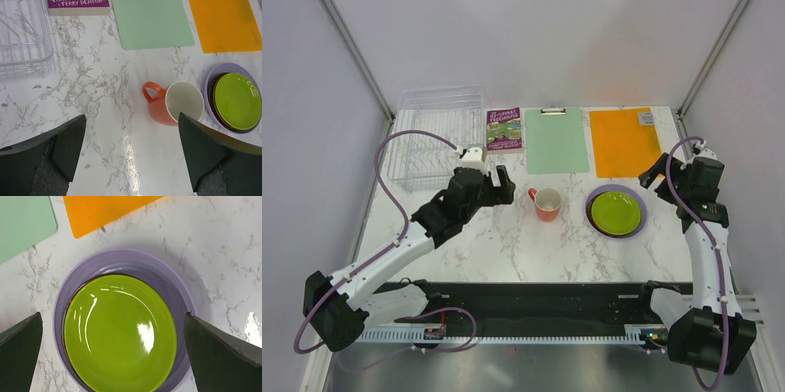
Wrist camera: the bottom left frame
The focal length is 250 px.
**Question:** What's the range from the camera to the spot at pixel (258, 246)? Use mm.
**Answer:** The depth is 281 mm.

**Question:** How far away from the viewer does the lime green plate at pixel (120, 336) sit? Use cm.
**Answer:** That's 32 cm.

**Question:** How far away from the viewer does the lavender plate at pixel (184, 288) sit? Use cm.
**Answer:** 28 cm from the camera.

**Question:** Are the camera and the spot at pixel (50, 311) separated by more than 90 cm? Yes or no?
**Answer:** No.

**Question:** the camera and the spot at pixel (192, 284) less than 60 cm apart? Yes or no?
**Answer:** Yes.

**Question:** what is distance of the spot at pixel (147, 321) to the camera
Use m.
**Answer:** Close to 0.31 m.

